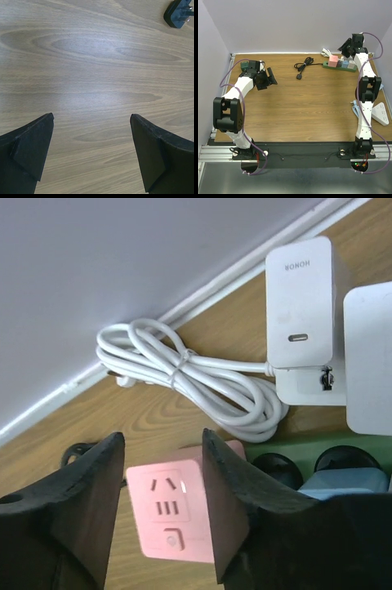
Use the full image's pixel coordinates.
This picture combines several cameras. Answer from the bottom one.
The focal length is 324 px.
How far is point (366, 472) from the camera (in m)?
0.160
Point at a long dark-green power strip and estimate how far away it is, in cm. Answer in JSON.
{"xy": [296, 445], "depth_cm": 19.4}
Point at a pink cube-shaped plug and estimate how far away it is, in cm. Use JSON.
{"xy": [171, 520], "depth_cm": 18.2}
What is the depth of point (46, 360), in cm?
29.5
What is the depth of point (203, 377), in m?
0.230
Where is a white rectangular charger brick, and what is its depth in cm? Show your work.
Location: (300, 299)
Edge pixels: (306, 240), (309, 366)
Apparent size = sqrt((309 - 306)^2 + (366 - 240)^2) = 126 px
Actual size ≈ 5.2 cm
Distance = focal length * actual size / apparent size = 324 * 5.2 / 126 = 13.4 cm
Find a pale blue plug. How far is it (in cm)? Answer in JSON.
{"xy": [343, 479], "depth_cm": 15.4}
